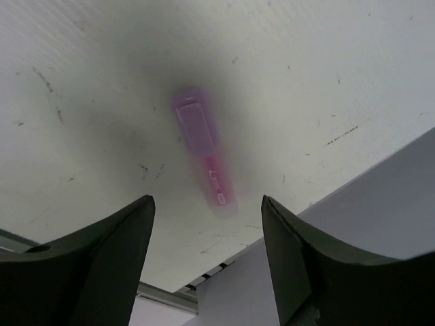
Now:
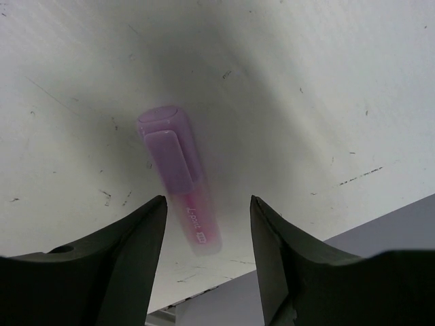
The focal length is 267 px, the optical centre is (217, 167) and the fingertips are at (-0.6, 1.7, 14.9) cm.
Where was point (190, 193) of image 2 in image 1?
[212, 156]
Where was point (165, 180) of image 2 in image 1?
[192, 145]
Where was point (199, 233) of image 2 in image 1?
[219, 195]
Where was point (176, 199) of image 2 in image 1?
[201, 163]
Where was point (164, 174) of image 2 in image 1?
[192, 140]
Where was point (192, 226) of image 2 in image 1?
[213, 188]
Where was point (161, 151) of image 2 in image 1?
[189, 121]
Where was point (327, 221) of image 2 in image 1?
[322, 180]
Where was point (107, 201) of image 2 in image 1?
[144, 174]
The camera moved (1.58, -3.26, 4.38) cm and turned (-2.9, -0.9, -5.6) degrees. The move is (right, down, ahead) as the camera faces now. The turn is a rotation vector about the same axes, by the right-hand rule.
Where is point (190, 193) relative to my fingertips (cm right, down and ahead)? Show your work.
Match in image 1: (212, 156)
Lens distortion: small
Corrected for the turn = (212, 156) rotated by (2.9, 0.9, 5.6) degrees = (218, 142)
Disparity in y = 142 - 193 = -51 px
Pixels from centre = 142 - 167 = -25 px
Depth = (focal length * move down - pixels from centre * move ahead) / disparity = (267 * (-3.26) - (-25) * 4.38) / (-51) = (-870.42 - (-109.5)) / (-51) = -760.92 / (-51) = 14.9 cm
Right of the camera = (x - centre x) * depth / focal length = (190 - 217) * 14.9 / 267 = -1.5 cm
Down from the camera = (y - centre y) * depth / focal length = (193 - 167) * 14.9 / 267 = 1.5 cm
Offset = (right, down, depth) - fingertips = (-1.5, 1.5, 14.9) - (-0.6, 1.7, 14.9) = (-0.9, -0.2, 0.0) cm
Between the fingers? yes
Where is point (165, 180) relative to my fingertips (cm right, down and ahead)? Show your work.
Match in image 1: (192, 145)
Lens distortion: small
Corrected for the turn = (192, 145) rotated by (2.9, 0.9, 5.6) degrees = (199, 129)
Disparity in y = 129 - 180 = -51 px
Pixels from centre = 129 - 167 = -38 px
Depth = (focal length * move down - pixels from centre * move ahead) / disparity = (267 * (-3.26) - (-38) * 4.38) / (-51) = (-870.42 - (-166.44)) / (-51) = -703.98 / (-51) = 13.8 cm
Right of the camera = (x - centre x) * depth / focal length = (165 - 217) * 13.8 / 267 = -2.7 cm
Down from the camera = (y - centre y) * depth / focal length = (180 - 167) * 13.8 / 267 = 0.7 cm
Offset = (right, down, depth) - fingertips = (-2.7, 0.7, 13.8) - (-0.6, 1.7, 14.9) = (-2.1, -1.0, -1.1) cm
Between the fingers? maybe
